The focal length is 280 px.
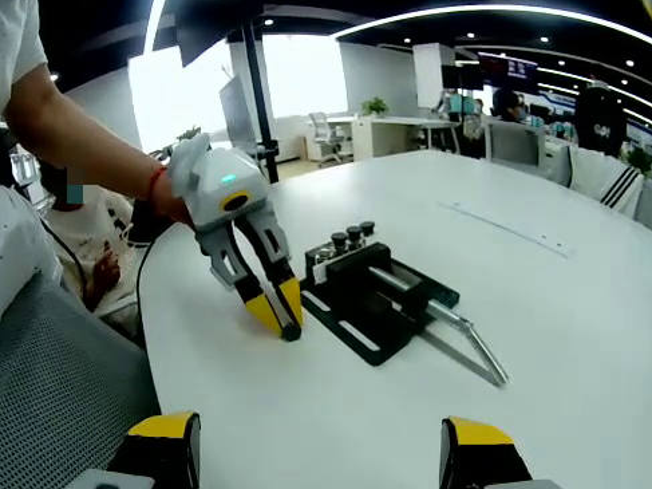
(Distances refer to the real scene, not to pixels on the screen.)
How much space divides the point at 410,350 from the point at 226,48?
510.2 cm

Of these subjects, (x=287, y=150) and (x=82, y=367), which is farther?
(x=287, y=150)

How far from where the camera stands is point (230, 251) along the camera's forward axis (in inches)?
10.76

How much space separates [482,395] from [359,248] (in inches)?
8.18

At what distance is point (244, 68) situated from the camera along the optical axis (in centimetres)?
399.7

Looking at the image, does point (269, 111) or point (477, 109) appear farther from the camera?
point (269, 111)

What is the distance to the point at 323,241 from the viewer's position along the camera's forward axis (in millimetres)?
457

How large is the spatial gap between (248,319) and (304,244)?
181 mm

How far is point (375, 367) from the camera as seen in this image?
9.12 inches

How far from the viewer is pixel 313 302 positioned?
32.1cm

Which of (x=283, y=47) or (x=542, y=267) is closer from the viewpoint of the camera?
(x=542, y=267)

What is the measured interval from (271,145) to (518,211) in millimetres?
813

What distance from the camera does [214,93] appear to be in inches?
151.94

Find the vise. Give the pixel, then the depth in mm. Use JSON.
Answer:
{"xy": [386, 294], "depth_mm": 286}

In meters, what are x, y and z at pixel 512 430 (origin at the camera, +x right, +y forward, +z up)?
(0.150, 0.152, -0.138)

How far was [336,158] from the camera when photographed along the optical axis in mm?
4498

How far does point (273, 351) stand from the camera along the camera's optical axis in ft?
0.85

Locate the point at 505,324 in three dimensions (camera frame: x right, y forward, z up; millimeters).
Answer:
(196, 256, -80)
